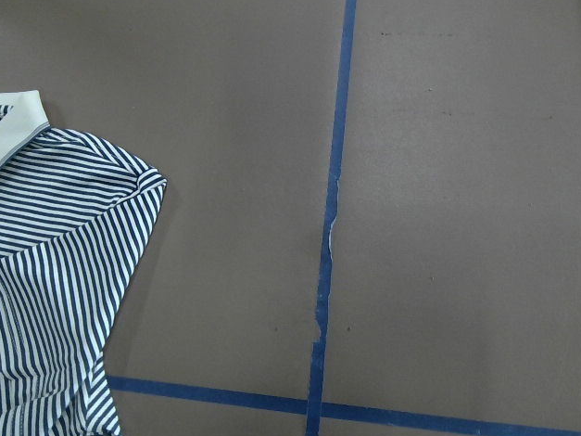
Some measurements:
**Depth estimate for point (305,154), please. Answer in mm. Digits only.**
368

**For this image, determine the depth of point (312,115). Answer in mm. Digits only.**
378

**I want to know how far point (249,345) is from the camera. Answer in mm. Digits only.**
326

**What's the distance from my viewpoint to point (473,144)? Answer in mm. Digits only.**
355

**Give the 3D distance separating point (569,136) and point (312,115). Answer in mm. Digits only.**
212

